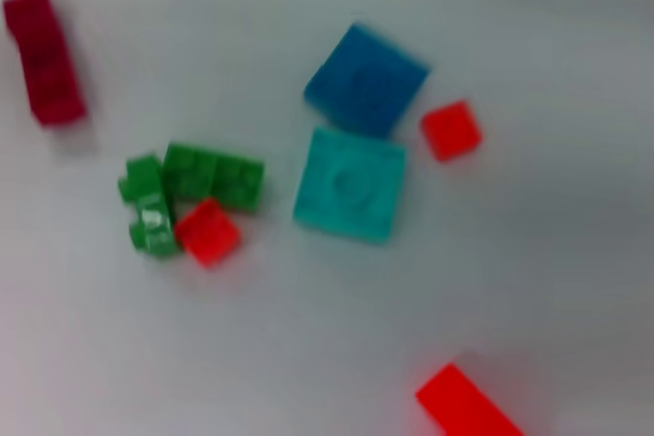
Sorting the blue block located at (365, 83) and the dark red block located at (56, 106) by pixel x in ascending order, which comes first, the blue block located at (365, 83) or the dark red block located at (56, 106)? Format: JSON
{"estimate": "the dark red block"}
To touch the blue block located at (365, 83) and then the dark red block located at (56, 106), should the gripper travel to the right or left? Format: JSON
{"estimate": "left"}
